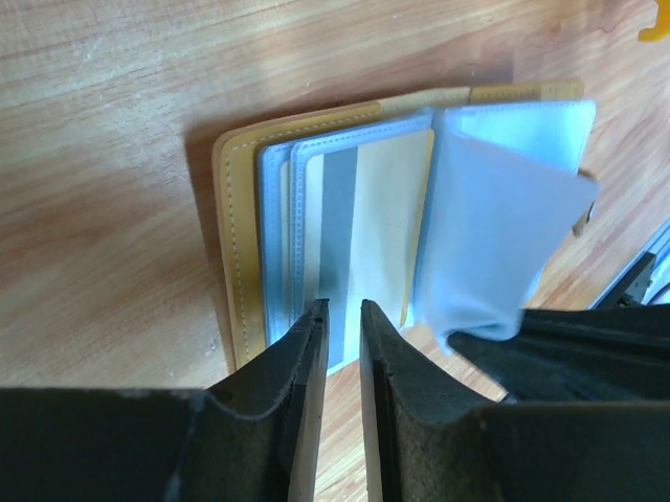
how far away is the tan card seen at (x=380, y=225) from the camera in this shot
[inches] approx. 5.9in
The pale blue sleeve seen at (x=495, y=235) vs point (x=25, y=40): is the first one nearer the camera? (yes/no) no
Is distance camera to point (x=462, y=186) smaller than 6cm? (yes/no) no
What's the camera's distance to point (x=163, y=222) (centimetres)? approx. 11.8cm
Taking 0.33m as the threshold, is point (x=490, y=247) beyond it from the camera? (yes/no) no
